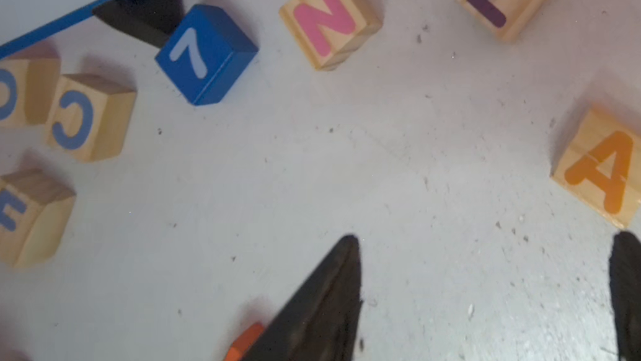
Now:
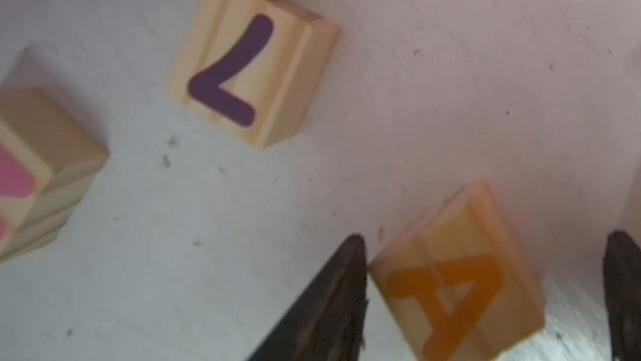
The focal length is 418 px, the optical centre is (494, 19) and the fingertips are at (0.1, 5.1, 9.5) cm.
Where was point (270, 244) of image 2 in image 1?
[476, 110]
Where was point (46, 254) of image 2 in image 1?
[331, 76]
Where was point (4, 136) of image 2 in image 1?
out of view
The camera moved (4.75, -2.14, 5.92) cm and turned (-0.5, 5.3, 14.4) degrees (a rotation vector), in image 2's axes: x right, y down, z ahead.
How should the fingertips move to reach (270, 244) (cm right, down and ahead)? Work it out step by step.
Same point in image 1: (476, 110)
Lens distortion: small
Without the rotation = (476, 110) rotated by (0.5, -5.3, -14.4) degrees = (460, 113)
Shift in x = 460 - 270 = 190 px
Pixels from centre = 460 - 494 = -34 px
Depth = (focal length * move right - pixels from centre * move ahead) / shift = (418 * 4.75 - (-34) * 5.92) / 190 = (1985.5 - (-201.28)) / 190 = 2186.78 / 190 = 11.5 cm
Right of the camera: about -6.2 cm
Down from the camera: about 5.8 cm
Offset = (right, down, depth) - fingertips = (-6.2, 5.8, 11.5) - (0.1, 5.1, 9.5) = (-6.3, 0.7, 2.0) cm
Would the fingertips close on that exact spot? no
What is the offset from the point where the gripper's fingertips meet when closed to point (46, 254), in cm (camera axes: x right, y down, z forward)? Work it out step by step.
Same point in image 1: (331, 76)
Lens distortion: small
Without the rotation = (331, 76) rotated by (0.5, -5.3, -14.4) degrees = (305, 120)
Shift in x = 305 - 46 = 259 px
Pixels from centre = 305 - 494 = -189 px
Depth = (focal length * move right - pixels from centre * move ahead) / shift = (418 * 4.75 - (-189) * 5.92) / 259 = (1985.5 - (-1118.88)) / 259 = 3104.38 / 259 = 12.0 cm
Right of the camera: about -12.9 cm
Down from the camera: about 6.3 cm
Offset = (right, down, depth) - fingertips = (-12.9, 6.3, 12.0) - (0.1, 5.1, 9.5) = (-13.0, 1.2, 2.5) cm
Would the fingertips close on that exact spot? no
